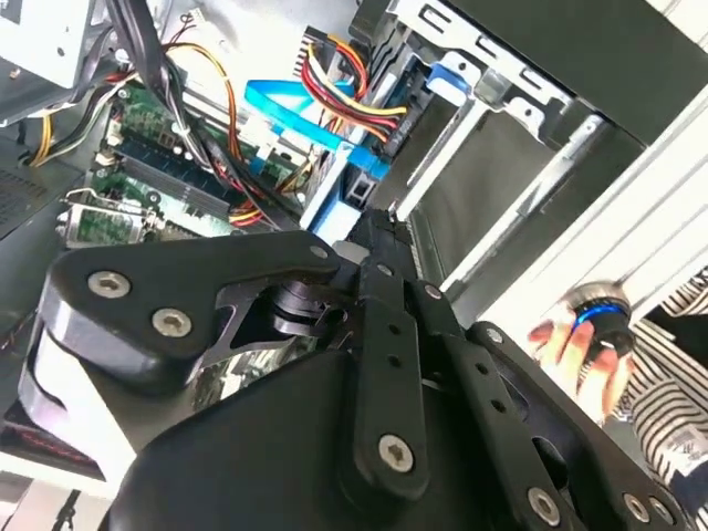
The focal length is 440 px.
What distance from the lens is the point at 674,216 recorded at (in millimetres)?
397

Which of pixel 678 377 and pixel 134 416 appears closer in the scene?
pixel 134 416

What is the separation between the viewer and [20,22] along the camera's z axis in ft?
0.55

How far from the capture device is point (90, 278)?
0.229 ft

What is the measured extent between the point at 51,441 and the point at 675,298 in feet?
2.72

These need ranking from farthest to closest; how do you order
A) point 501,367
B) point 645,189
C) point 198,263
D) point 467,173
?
point 645,189 → point 467,173 → point 501,367 → point 198,263

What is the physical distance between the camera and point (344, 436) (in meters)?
0.07

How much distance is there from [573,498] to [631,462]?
1.5 cm

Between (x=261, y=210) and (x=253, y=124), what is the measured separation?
5.7cm

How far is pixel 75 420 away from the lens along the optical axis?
68mm

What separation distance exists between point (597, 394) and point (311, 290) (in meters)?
0.43

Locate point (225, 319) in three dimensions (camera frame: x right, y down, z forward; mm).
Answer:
(-27, 12, 95)

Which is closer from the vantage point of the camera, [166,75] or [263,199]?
[166,75]

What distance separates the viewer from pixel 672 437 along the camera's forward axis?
2.118ft

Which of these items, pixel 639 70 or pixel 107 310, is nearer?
pixel 107 310

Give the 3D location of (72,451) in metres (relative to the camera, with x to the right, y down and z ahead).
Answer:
(-0.209, 0.141, 0.325)

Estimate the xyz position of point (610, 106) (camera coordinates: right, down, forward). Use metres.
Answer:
(0.101, -0.062, 0.170)

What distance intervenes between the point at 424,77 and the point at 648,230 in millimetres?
335

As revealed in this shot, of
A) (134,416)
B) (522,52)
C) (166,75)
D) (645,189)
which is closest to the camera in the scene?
(134,416)

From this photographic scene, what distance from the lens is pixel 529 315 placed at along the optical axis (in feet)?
1.52

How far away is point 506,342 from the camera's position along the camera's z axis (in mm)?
117

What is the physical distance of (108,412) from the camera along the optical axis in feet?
0.20
